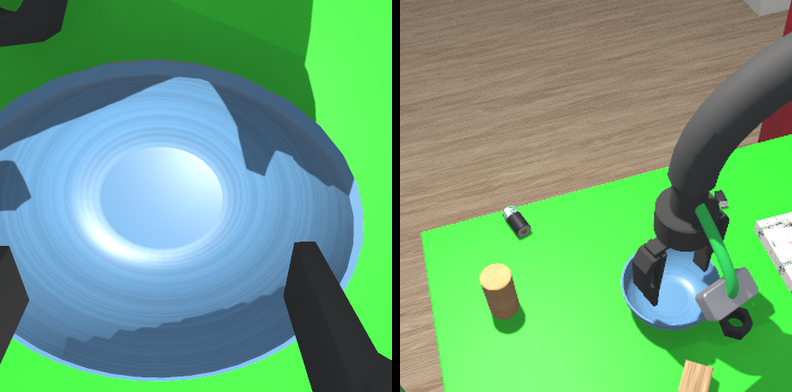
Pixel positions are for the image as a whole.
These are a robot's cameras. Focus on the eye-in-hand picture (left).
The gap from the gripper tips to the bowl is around 54 millimetres.
